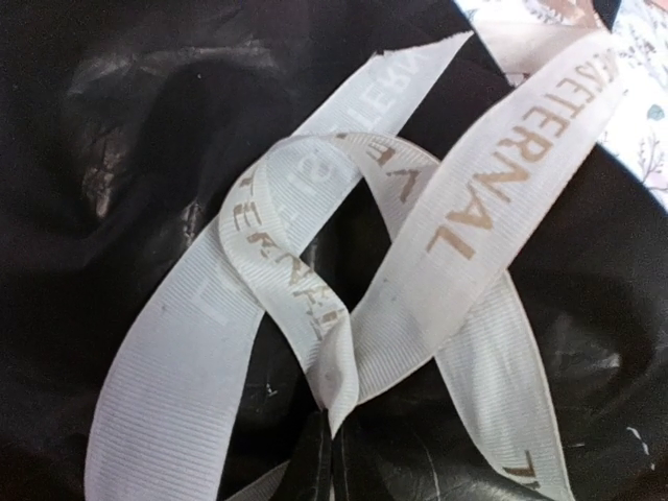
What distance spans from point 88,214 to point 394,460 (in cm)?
10.7

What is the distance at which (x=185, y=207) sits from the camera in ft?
0.292

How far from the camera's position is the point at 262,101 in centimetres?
10.1

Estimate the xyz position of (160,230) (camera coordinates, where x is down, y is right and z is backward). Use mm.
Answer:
(-4, -45, -86)

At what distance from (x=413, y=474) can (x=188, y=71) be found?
0.136 meters

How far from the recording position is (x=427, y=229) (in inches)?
3.27

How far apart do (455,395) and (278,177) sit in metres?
0.070

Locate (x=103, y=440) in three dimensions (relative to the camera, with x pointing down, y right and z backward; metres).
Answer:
(0.044, -0.052, -0.061)

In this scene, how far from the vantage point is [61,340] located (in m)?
0.071

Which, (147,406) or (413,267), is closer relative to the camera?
(147,406)

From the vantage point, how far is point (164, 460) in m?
0.062

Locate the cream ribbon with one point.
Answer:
(459, 230)

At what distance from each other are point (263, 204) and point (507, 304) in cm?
6.2

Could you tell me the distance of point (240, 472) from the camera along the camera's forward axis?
0.247 ft

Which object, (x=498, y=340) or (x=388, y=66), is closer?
(x=498, y=340)

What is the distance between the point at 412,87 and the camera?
0.109 m

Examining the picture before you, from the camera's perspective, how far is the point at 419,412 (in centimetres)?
8.7
